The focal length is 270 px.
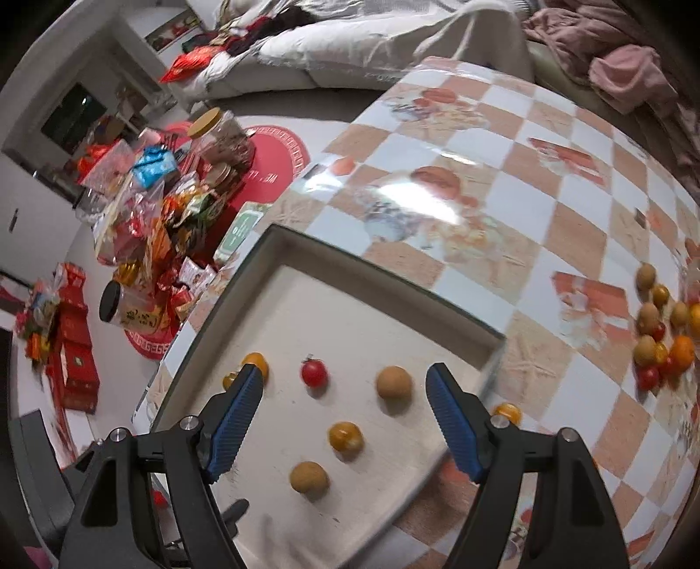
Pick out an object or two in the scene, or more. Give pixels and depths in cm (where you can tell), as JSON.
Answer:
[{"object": "table", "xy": [611, 353]}, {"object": "brown fruit", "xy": [393, 382], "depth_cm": 16.4}, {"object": "yellow tomato", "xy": [345, 437], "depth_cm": 16.1}, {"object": "tray", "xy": [306, 315], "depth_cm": 22.0}]

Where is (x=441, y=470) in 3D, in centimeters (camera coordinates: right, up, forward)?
(7.0, -12.3, 15.4)

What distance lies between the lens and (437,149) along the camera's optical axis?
0.792 feet

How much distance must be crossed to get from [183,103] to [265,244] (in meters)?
2.88

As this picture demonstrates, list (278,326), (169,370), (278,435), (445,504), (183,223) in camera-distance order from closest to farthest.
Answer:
1. (445,504)
2. (278,435)
3. (278,326)
4. (169,370)
5. (183,223)

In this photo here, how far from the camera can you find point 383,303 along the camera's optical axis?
8.05 inches

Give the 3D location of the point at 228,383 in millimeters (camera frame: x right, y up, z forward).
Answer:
(-94, -68, 197)

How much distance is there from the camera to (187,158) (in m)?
0.65

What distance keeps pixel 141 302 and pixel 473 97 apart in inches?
28.41

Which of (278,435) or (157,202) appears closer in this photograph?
(278,435)

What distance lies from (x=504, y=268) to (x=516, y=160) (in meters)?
0.13

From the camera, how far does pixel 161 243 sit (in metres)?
0.46

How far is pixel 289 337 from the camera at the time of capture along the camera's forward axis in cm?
21.9

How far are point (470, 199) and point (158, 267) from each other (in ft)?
1.93

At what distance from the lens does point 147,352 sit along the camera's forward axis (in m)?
0.56

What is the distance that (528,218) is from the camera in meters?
0.19

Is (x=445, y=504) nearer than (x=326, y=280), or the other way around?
(x=445, y=504)

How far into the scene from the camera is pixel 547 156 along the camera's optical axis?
20.0cm
